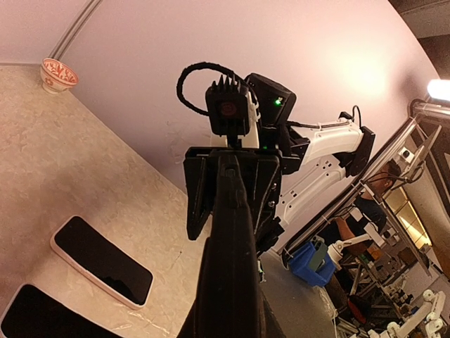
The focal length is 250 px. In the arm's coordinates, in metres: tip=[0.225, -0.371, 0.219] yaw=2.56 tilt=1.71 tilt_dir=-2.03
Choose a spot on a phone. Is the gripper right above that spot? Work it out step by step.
Phone: pixel (77, 242)
Where the gripper would land: below the picture
Offset right in the picture ≈ -0.087 m
Offset up in the picture ≈ 0.162 m
Picture right, in the arm's axes = (cos(yaw), sin(yaw)) = (cos(2.56), sin(2.56)) = (-0.836, 0.549)
Picture up, in the arm's axes = (-sin(yaw), cos(yaw)) = (-0.549, -0.836)
Move = offset right × picture right + offset up × picture up = -0.087 × (-0.836, 0.549) + 0.162 × (-0.549, -0.836) = (-0.016, -0.183) m
Goal = tip + move = (0.225, -0.371) + (-0.016, -0.183) = (0.209, -0.554) m
Distance to move = √((-0.016)² + (-0.183)²) = 0.184 m
Lined up (within 0.02 m)? 0.184 ≥ 0.02, so no
